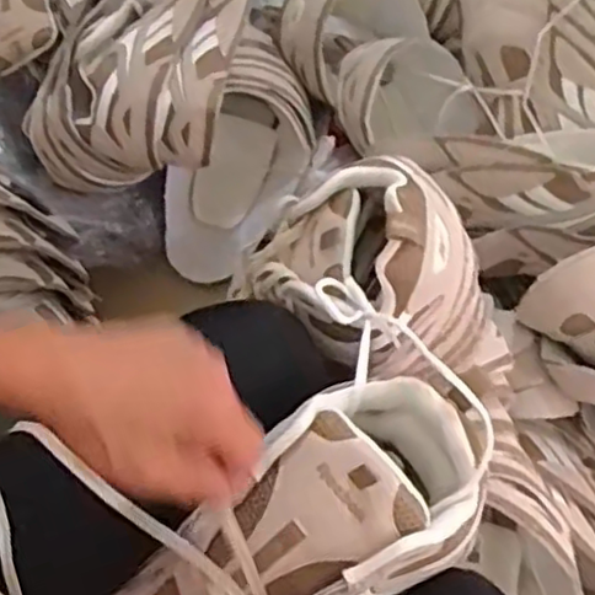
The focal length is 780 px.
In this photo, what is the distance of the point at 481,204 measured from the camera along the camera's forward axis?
2.734 ft

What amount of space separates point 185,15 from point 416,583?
589mm

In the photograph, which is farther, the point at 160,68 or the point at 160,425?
the point at 160,68

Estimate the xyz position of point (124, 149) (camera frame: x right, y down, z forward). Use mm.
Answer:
(-179, -153, 792)

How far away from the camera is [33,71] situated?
0.904 meters

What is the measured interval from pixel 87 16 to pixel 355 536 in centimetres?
61.0

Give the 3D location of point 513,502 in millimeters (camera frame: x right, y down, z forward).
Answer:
(155, 148, 586)

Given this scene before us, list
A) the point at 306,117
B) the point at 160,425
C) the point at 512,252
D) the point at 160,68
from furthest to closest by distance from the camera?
the point at 306,117, the point at 512,252, the point at 160,68, the point at 160,425

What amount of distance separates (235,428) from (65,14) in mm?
689

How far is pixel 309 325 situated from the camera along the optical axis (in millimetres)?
553

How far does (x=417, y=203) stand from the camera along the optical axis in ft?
1.701

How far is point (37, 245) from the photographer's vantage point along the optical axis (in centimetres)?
73.3

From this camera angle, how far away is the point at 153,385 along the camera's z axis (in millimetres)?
347

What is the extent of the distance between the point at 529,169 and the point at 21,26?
21.93 inches

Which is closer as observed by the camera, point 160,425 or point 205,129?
point 160,425

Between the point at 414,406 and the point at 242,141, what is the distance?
0.580m

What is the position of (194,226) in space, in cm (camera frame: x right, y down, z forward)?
(-12.9, -8.9, 96.4)

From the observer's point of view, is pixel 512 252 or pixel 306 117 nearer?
pixel 512 252

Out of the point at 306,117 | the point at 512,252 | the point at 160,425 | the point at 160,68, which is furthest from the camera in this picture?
the point at 306,117

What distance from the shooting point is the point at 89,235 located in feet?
3.001

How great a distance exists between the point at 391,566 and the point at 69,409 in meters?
0.190

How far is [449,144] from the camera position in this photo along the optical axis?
2.711ft

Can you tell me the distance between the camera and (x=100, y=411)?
0.338 meters
